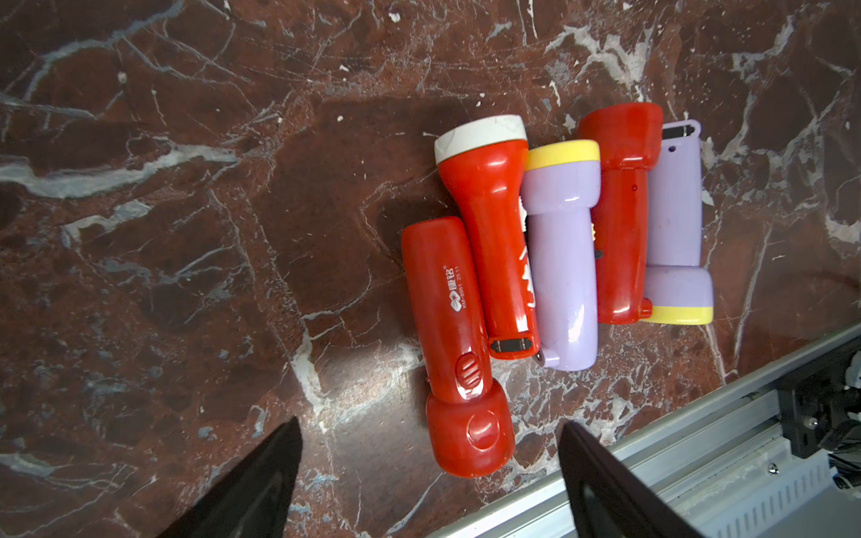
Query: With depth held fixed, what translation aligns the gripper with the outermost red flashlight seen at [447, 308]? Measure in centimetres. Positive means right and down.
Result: [1.0, -0.5]
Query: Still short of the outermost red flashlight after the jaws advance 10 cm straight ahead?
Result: no
